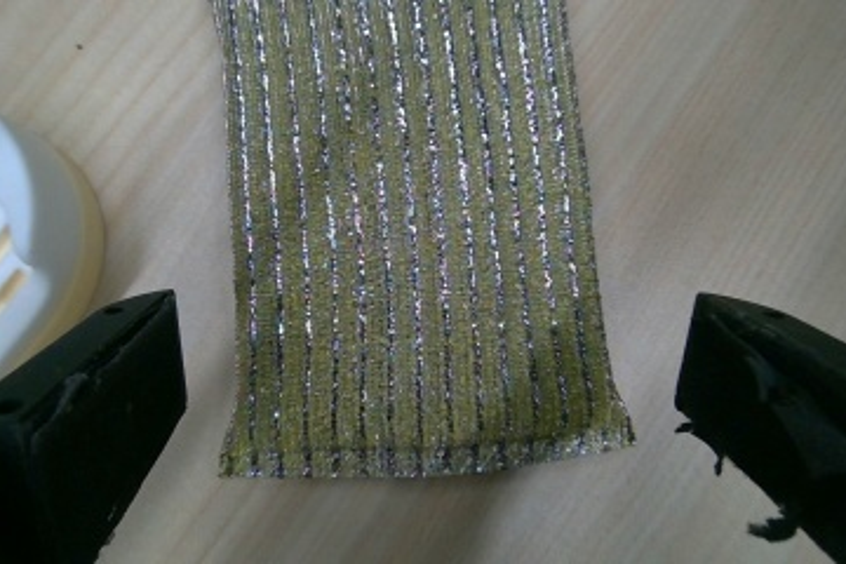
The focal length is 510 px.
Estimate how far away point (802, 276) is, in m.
0.130
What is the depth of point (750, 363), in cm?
7.3
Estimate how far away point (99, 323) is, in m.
0.077
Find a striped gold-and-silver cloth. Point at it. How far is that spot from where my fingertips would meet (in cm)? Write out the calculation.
Where the fingertips would meet: at (429, 311), depth ≈ 11.2 cm
Striped gold-and-silver cloth: at (421, 353), depth ≈ 12.7 cm
Ahead = object depth - fingertip depth = 12.7 - 11.2 = 1.5 cm
Right of the fingertips ≈ 0.0 cm
Down from the fingertips ≈ 1.1 cm
Total distance = sqrt(ahead^2 + right^2 + down^2) = sqrt(1.5^2 + 0.0^2 + 1.1^2) = 1.9 cm
